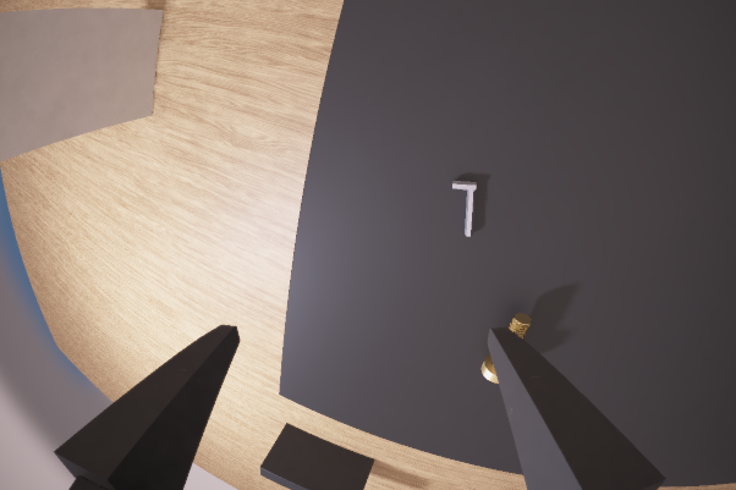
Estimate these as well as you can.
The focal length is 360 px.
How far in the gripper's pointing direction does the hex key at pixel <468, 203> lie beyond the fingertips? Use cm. Approx. 21.4 centimeters.
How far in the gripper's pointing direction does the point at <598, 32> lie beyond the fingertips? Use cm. Approx. 17.8 centimeters.
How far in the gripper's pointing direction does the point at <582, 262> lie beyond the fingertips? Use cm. Approx. 19.4 centimeters.
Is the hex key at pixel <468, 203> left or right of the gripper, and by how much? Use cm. It comes to 8.4 centimeters right.
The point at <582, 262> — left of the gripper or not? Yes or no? No.
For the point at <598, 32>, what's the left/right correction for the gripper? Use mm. Just about 189 millimeters right.
